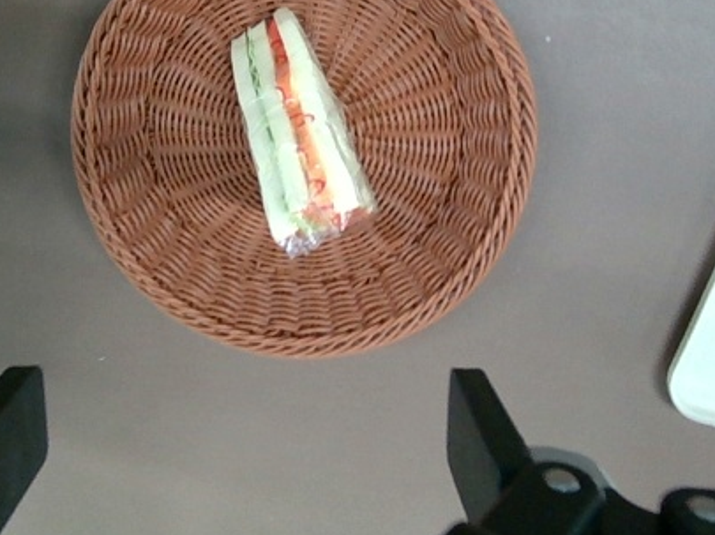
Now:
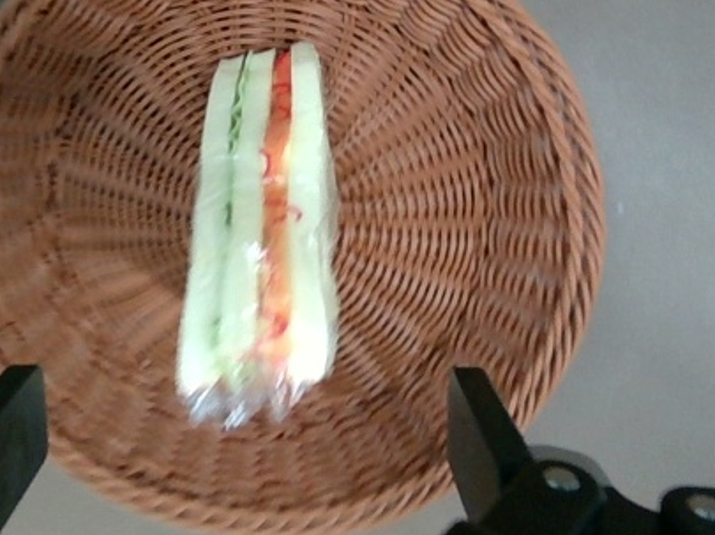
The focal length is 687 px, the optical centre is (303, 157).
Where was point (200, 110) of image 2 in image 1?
[230, 79]
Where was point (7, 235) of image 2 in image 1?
[137, 205]
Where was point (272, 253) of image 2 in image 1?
[304, 145]
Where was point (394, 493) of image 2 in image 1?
[450, 285]
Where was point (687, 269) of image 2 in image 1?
[613, 64]
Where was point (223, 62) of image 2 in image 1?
[233, 41]
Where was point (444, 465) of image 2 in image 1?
[476, 253]
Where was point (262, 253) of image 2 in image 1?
[297, 146]
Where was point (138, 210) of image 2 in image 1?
[215, 162]
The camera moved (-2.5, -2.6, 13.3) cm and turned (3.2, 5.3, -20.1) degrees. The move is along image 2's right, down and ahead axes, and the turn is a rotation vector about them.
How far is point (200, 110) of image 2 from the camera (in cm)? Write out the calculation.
Match in image 1: (230, 79)
Lens distortion: small
Corrected for the turn = (230, 79) rotated by (-3.2, -5.3, 20.1) degrees = (192, 85)
Disparity in y = 85 − 110 = -25 px
Pixels from centre = 85 − 157 = -72 px
Depth = (focal length × move down − pixels from centre × move ahead) / disparity = (687 × (-2.6) − (-72) × 13.3) / (-25) = (-1786.2 − (-957.6)) / (-25) = -828.6 / (-25) = 33.1 cm
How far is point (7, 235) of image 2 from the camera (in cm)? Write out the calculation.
Match in image 1: (137, 205)
Lens distortion: small
Corrected for the turn = (137, 205) rotated by (-3.2, -5.3, 20.1) degrees = (55, 172)
Disparity in y = 172 − 235 = -63 px
Pixels from centre = 172 − 157 = 15 px
Depth = (focal length × move down − pixels from centre × move ahead) / disparity = (687 × (-2.6) − 15 × 13.3) / (-63) = (-1786.2 − 199.5) / (-63) = -1985.7 / (-63) = 31.5 cm
